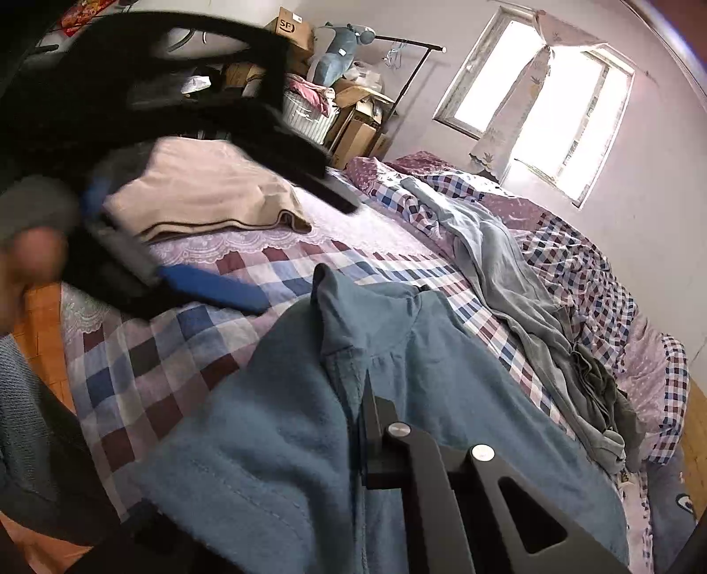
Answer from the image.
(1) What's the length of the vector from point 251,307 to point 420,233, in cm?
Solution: Best guess: 59.1 cm.
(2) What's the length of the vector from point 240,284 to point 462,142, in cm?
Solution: Best guess: 151.4 cm.
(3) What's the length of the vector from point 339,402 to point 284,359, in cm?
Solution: Best guess: 3.3 cm.
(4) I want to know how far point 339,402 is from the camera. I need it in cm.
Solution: That's 10.8 cm.
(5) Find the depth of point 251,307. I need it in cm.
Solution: I'd estimate 14.2 cm.
